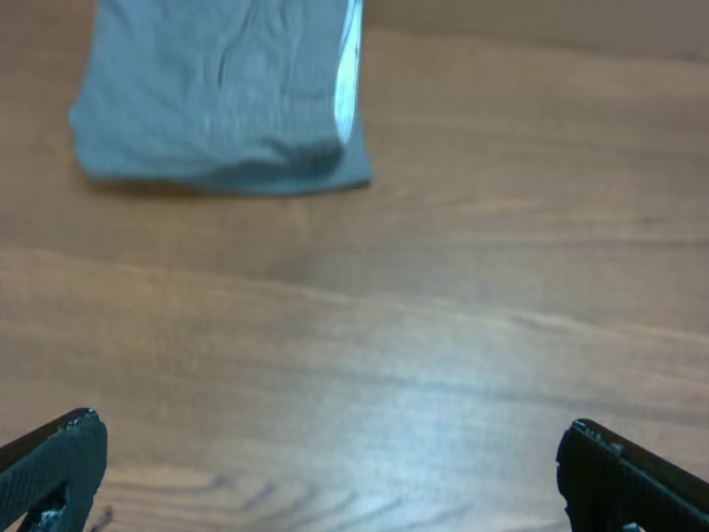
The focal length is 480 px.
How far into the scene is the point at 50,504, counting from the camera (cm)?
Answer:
7.9 cm.
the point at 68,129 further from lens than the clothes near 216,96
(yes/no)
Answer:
Yes.
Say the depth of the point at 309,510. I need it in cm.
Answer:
34.0 cm.
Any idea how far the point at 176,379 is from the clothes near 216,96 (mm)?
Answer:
246 mm.
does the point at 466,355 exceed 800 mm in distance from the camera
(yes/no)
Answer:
No.
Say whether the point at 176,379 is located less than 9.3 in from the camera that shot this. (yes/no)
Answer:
No.
